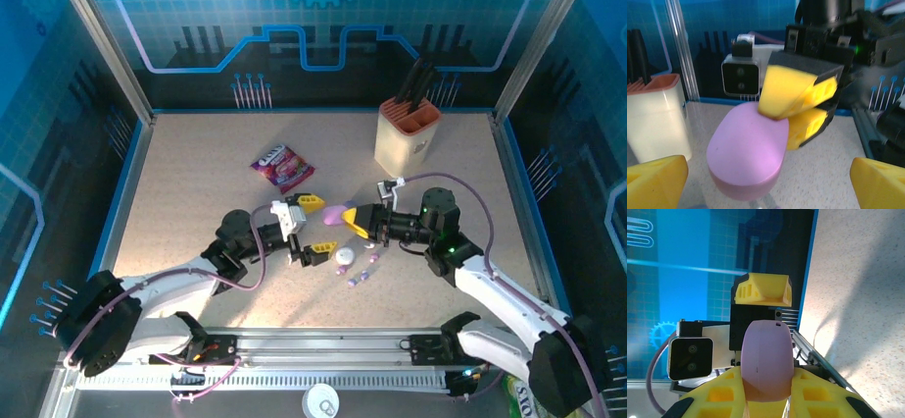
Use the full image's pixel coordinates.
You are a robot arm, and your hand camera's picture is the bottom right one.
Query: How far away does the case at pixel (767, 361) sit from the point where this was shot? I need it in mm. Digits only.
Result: 78
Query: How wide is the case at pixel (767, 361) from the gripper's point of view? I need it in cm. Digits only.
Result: 2.5
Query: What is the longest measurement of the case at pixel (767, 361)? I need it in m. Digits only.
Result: 0.041
